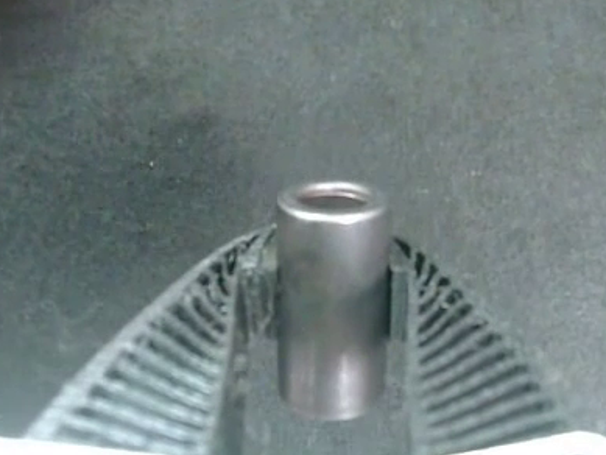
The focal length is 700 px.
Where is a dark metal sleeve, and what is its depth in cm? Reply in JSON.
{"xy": [329, 304], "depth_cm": 11.7}
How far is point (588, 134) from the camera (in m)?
0.200
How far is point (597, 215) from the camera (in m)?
0.198
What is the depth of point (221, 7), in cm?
21.0
